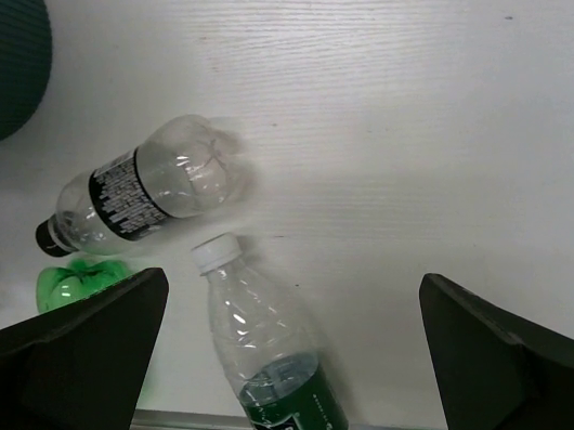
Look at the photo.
The arm's lateral step to align the jaws with the bottle located at [268, 353] is 1 inch left.
Depth-wise, along the approach, the bottle located at [268, 353] lies in front of the fingers by 2 inches.
